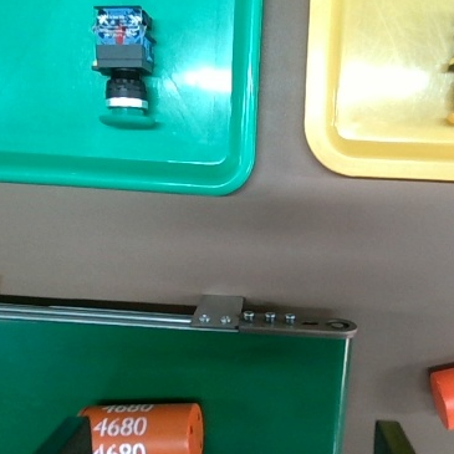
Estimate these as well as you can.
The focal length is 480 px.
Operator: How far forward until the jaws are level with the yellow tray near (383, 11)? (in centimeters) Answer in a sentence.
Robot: Ignoring sideways offset, the yellow tray near (383, 11) is ahead of the fingertips along the gripper's axis by 20.2 centimeters.
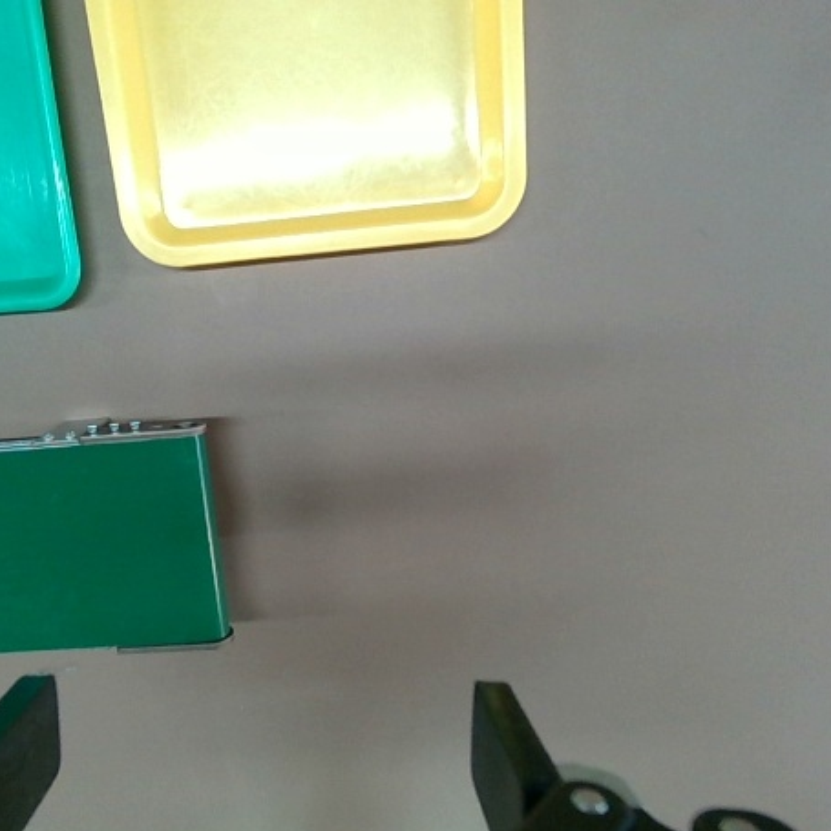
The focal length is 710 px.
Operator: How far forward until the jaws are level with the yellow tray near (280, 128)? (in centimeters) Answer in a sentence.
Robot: Ignoring sideways offset, the yellow tray near (280, 128) is ahead of the fingertips along the gripper's axis by 33.6 centimeters.
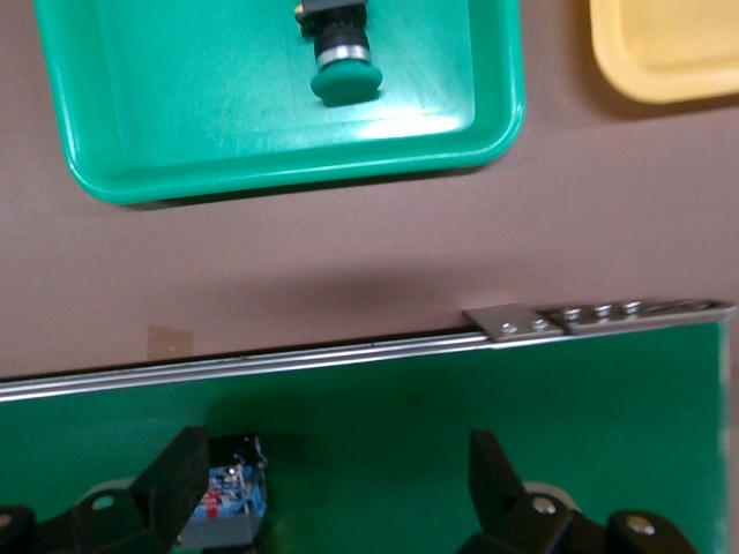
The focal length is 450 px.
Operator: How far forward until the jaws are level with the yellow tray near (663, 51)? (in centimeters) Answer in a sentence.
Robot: Ignoring sideways offset, the yellow tray near (663, 51) is ahead of the fingertips along the gripper's axis by 10.7 centimeters.
